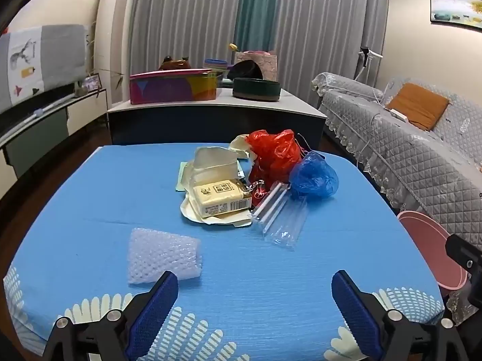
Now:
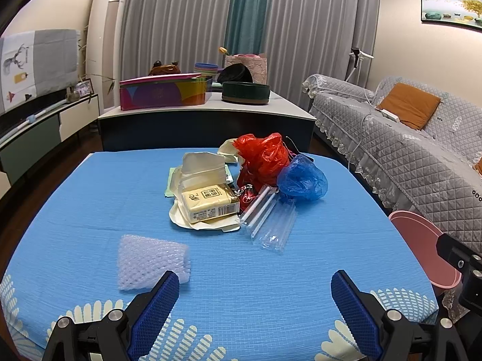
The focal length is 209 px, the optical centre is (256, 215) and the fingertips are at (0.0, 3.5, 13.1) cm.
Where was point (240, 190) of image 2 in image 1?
[252, 186]
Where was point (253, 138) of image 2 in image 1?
[265, 134]
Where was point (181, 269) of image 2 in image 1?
[193, 263]
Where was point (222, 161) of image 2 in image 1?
[234, 157]
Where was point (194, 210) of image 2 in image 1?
[206, 205]
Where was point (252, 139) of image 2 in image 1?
[264, 135]
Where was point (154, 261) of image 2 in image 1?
[166, 255]
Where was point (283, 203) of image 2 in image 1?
[294, 200]
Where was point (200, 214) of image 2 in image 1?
[211, 209]
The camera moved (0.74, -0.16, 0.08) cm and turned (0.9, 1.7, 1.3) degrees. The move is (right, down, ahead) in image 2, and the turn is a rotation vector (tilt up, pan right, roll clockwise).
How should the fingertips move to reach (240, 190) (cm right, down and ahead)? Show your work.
In image 1: (252, 186)
Lens distortion: small
With the camera's turn undone = (252, 186) rotated by (-0.9, -1.7, -1.3) degrees = (245, 189)
Disparity in x = 245 - 240 = 5 px, too small to triangulate
Depth by eye ≈ 32.8 cm
Right of the camera = (x - centre x) * depth / focal length = (240 - 256) * 32.8 / 209 = -2.5 cm
Down from the camera = (y - centre y) * depth / focal length = (190 - 215) * 32.8 / 209 = -3.9 cm
From the fingertips = (right, down, depth) - fingertips = (-2.5, -3.9, 32.8) - (0.0, 3.5, 13.1) = (-2.5, -7.4, 19.7) cm
Is that point where the fingertips would close? no
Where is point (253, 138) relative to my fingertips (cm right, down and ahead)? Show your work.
In image 1: (265, 134)
Lens distortion: small
With the camera's turn undone = (265, 134) rotated by (-0.9, -1.7, -1.3) degrees = (257, 138)
Disparity in x = 257 - 253 = 4 px, too small to triangulate
Depth by eye ≈ 32.1 cm
Right of the camera ≈ -0.5 cm
Down from the camera ≈ -12.5 cm
From the fingertips = (right, down, depth) - fingertips = (-0.5, -12.5, 32.1) - (0.0, 3.5, 13.1) = (-0.5, -16.0, 19.0) cm
Is that point where the fingertips would close? no
